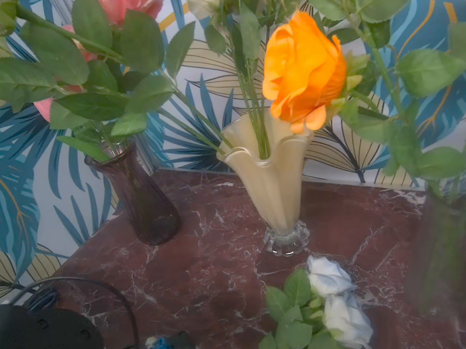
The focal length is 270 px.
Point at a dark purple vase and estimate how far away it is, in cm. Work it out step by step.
Position in the image: (152, 213)
Opposite edges: (112, 157), (169, 238)
Span in pixels = sqrt((169 - 112)^2 + (238 - 157)^2) = 99 px
Real span: about 20.5 cm
Distance from the camera = focal length * real span / span in pixels = 270 * 20.5 / 99 = 55.9 cm
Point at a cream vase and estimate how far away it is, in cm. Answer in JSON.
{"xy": [272, 178], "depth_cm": 38.7}
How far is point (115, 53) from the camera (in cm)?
24.4
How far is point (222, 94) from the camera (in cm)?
64.2
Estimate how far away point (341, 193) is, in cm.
60.5
